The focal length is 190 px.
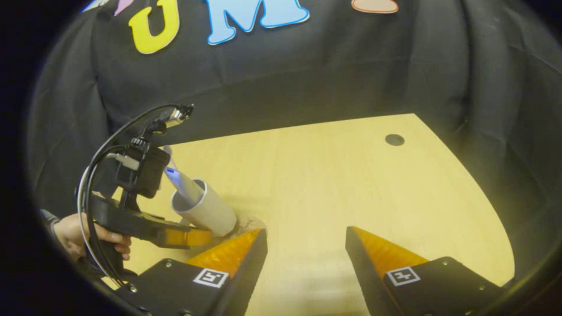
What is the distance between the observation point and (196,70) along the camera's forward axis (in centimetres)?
57.3

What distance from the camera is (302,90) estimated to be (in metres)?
0.55

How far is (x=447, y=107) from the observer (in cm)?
44.9

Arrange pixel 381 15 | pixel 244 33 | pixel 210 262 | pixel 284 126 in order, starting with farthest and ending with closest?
pixel 284 126, pixel 244 33, pixel 381 15, pixel 210 262

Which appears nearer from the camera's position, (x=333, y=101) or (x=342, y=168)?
(x=342, y=168)

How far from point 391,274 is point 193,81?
30.27 inches

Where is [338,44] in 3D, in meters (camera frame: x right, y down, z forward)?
(0.149, -0.356, 0.418)

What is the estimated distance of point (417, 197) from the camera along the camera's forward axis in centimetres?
27.5

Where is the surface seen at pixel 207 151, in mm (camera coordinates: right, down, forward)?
(-244, -21, 595)

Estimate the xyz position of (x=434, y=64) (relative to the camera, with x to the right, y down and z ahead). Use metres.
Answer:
(0.464, -0.332, 0.371)

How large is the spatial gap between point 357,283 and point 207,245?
263mm

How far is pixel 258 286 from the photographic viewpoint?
0.22 metres

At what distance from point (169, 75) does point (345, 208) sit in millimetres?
786

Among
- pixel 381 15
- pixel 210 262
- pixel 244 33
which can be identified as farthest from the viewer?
pixel 244 33

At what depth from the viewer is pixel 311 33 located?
407 millimetres

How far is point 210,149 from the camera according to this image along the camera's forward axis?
0.60 m

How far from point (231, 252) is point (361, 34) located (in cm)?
58.7

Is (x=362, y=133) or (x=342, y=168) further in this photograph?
(x=362, y=133)

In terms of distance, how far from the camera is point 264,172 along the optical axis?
0.45 metres

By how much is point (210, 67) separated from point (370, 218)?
679 millimetres

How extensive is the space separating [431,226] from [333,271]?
18.1 centimetres

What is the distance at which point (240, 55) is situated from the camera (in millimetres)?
510

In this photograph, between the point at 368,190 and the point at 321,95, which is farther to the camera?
the point at 321,95
